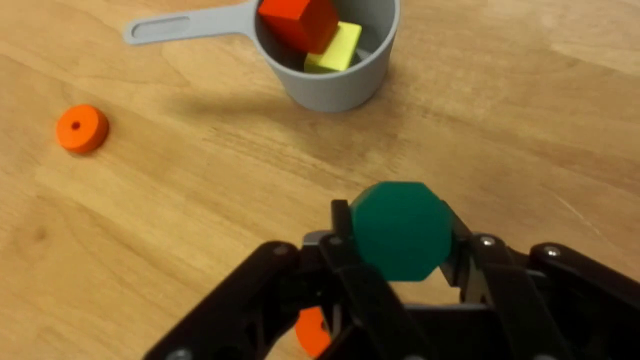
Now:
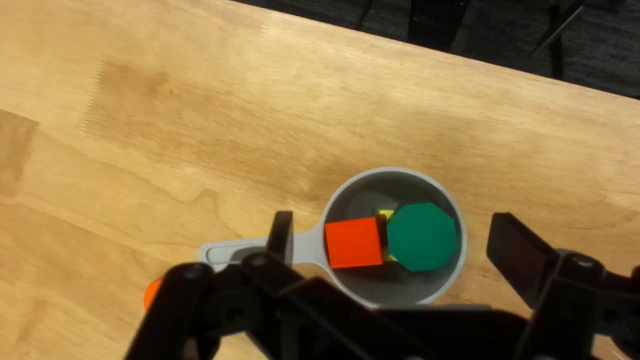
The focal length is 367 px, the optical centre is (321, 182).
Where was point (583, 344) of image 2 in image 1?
on the gripper
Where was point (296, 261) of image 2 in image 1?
[222, 31]
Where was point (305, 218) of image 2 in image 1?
[249, 58]
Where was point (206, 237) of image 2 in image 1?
[143, 73]
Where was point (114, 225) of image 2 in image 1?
[52, 59]
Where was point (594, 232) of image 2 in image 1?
[536, 76]
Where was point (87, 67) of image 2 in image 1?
out of view
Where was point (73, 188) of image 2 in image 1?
[22, 25]
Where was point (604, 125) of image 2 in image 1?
out of view
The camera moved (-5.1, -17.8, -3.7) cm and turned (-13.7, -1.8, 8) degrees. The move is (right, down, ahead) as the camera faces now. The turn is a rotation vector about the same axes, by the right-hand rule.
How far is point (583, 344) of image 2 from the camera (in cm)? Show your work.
Same point in image 1: it moves with the camera, so can't triangulate
Depth by eye ≈ 7.4 cm
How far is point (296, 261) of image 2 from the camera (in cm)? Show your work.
Same point in image 1: (222, 31)
Lens distortion: small
With the camera's turn undone = (222, 31) rotated by (13.7, 1.8, -8) degrees = (192, -65)
Shift in y = -65 - 261 = -326 px
Pixels from centre = -65 - 182 = -247 px
Depth = (focal length · move down - pixels from centre · move ahead) / shift = (367 · (-17.8) - (-247) · (-3.7)) / (-326) = (-6532.6 - 913.9) / (-326) = -7446.5 / (-326) = 22.8 cm
